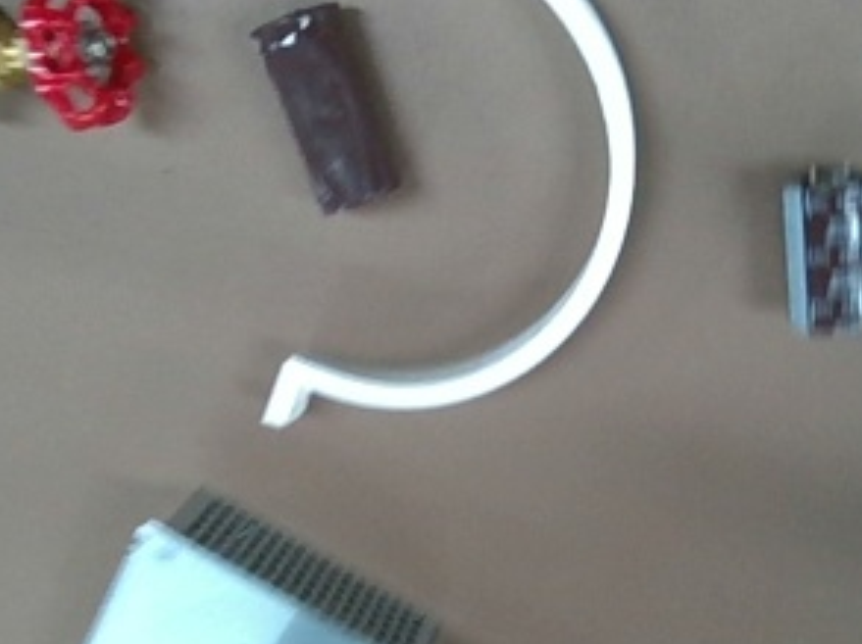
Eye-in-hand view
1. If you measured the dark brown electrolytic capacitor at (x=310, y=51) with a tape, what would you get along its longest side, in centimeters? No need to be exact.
About 6 cm.
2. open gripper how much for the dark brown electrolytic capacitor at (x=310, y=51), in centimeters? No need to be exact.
About 3 cm.
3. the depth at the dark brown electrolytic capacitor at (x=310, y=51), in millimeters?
About 350 mm.
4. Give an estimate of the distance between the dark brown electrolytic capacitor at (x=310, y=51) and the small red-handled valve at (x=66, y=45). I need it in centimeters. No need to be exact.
About 7 cm.
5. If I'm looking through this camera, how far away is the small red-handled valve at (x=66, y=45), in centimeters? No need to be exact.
About 34 cm.
